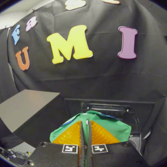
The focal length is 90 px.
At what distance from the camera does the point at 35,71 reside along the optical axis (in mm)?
791

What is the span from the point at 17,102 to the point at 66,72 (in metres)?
0.471

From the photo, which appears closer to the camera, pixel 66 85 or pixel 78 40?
pixel 78 40

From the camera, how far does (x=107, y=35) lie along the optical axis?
489mm

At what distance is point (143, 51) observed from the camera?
45.3cm

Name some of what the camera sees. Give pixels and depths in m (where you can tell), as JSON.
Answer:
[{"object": "green cloth", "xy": [110, 129], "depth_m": 0.120}, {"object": "grey box", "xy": [26, 108], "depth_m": 0.298}, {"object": "dark washing machine", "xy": [110, 109]}]

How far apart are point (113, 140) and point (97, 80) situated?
0.607 m

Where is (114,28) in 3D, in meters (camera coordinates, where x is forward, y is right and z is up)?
(0.447, 0.208, 0.451)

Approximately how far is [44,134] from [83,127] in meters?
0.300

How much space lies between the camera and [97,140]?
7.7cm

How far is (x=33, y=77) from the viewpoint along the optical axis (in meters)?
0.836

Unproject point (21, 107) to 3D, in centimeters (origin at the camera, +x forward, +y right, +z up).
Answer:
(30.1, -28.9, -12.3)

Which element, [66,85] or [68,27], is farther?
[66,85]

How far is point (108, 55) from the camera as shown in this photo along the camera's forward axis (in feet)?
1.832

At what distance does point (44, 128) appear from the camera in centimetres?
28.9

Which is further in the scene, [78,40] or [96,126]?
[78,40]

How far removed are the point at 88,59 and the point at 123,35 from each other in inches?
13.43

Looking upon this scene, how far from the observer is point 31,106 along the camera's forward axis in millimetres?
315
